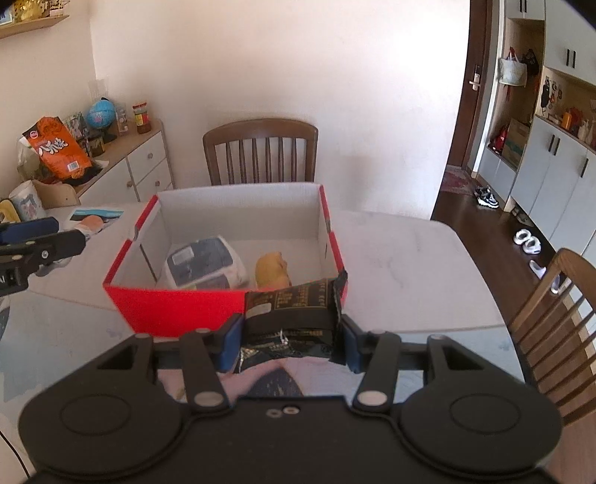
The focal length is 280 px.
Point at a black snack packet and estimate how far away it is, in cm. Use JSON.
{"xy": [294, 321], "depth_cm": 12.5}
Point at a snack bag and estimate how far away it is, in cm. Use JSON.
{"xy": [73, 160], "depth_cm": 59.4}
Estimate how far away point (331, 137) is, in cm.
107.9
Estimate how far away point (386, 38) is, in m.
0.762
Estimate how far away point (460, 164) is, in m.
2.591
